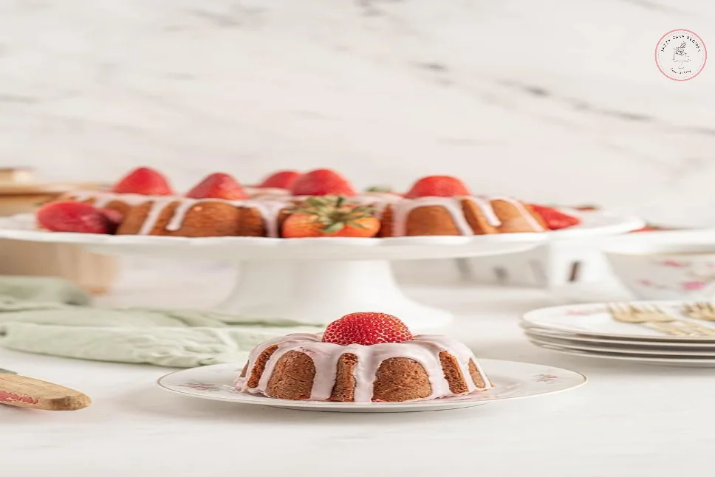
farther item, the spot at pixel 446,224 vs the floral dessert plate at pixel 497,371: The spot at pixel 446,224
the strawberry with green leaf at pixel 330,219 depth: 0.843 m
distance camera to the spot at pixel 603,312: 0.790 m
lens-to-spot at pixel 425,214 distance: 0.857 m
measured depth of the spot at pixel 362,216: 0.840 m
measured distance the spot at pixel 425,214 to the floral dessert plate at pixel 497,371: 0.206 m
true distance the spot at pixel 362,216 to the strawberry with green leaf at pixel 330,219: 0.016 m
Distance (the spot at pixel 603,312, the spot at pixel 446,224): 0.104 m
